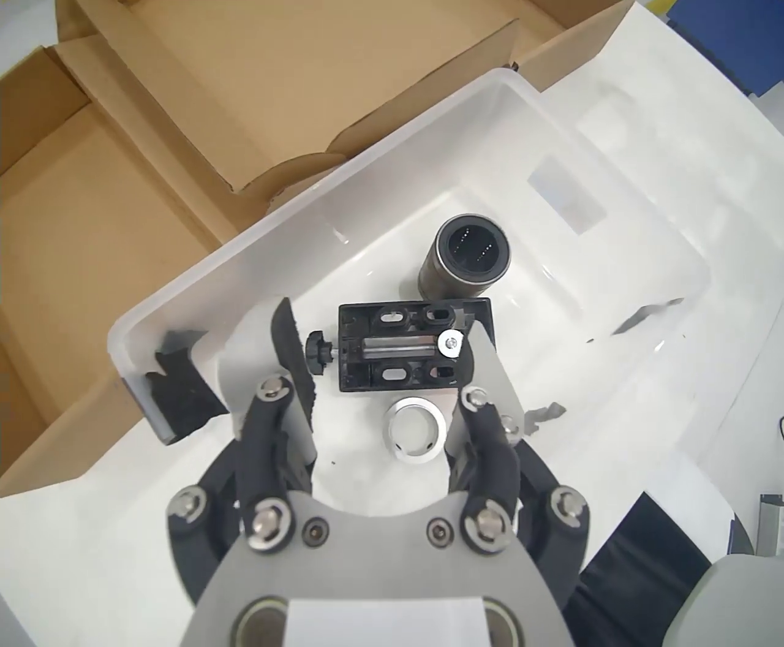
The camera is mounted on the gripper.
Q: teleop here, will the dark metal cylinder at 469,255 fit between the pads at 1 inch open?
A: no
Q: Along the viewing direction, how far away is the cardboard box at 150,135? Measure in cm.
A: about 20.1 centimetres
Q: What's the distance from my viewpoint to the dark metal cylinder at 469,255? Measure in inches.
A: about 7.8 inches
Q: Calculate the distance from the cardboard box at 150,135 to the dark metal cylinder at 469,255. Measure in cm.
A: about 24.5 centimetres
